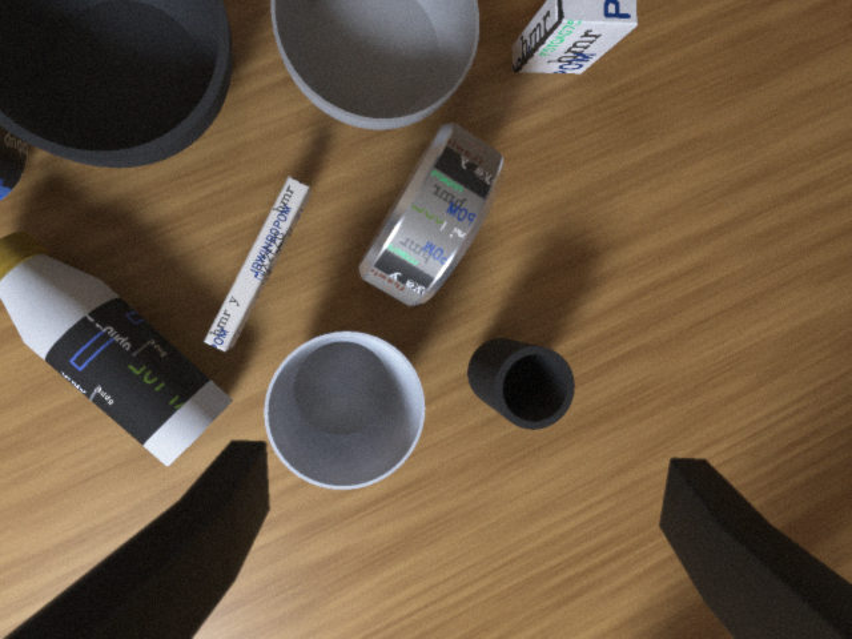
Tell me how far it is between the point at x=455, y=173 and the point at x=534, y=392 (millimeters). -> 135
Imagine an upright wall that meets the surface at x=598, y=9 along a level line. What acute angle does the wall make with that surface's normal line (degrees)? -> 0
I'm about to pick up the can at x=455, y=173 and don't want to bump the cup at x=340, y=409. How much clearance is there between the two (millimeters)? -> 22
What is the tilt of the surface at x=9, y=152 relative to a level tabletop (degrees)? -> 90
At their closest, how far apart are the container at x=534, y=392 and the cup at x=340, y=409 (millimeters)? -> 36
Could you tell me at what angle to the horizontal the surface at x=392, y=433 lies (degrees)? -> 82
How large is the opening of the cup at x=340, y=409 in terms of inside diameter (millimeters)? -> 68
